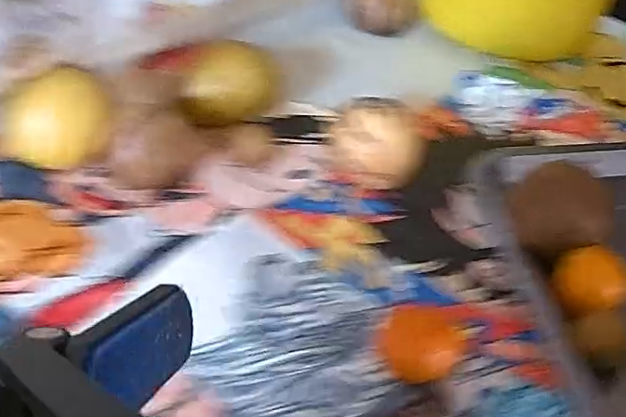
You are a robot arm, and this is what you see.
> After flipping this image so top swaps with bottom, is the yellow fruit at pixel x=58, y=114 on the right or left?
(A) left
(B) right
(A)
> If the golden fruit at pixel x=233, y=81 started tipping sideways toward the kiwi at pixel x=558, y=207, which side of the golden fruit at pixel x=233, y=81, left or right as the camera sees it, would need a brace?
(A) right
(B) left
(A)
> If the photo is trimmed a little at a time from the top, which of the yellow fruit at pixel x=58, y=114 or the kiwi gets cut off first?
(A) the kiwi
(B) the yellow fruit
(B)
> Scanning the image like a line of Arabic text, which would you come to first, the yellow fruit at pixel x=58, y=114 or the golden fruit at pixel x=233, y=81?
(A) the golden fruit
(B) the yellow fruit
(A)
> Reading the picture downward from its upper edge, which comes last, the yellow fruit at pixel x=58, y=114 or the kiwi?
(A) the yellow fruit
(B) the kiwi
(B)
